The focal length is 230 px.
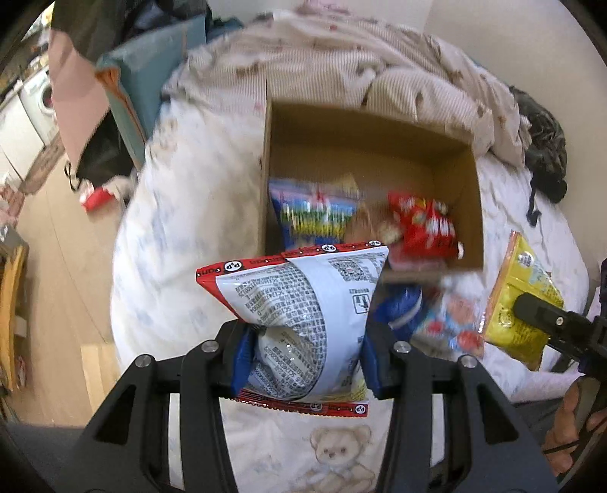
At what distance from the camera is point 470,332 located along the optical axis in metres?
0.232

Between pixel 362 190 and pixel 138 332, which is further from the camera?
pixel 362 190

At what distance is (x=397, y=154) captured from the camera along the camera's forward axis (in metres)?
0.322

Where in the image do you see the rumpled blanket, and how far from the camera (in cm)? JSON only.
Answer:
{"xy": [323, 57], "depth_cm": 44.9}

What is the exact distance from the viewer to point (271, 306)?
86 mm

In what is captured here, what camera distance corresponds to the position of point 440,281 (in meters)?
0.313

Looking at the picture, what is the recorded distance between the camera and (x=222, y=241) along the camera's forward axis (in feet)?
0.985

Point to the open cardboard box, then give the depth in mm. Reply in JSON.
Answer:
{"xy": [379, 159], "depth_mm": 329}

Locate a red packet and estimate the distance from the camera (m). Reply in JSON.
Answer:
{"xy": [424, 224], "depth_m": 0.278}

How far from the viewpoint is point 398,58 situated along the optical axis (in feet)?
1.442

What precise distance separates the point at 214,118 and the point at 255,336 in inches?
19.11

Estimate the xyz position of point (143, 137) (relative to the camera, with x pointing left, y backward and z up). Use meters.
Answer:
(0.353, -0.382, 0.231)

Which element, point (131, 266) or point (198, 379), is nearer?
point (198, 379)

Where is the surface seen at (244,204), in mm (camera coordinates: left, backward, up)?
(90, -335, 57)

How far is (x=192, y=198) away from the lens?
12.89 inches

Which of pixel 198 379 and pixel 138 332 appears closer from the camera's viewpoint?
pixel 198 379

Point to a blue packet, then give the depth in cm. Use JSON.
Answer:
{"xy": [314, 216], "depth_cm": 25.0}

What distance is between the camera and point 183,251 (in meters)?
0.284

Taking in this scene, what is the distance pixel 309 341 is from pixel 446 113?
1.718 feet

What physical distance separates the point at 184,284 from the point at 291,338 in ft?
0.767

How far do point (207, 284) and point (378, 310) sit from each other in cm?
19.4
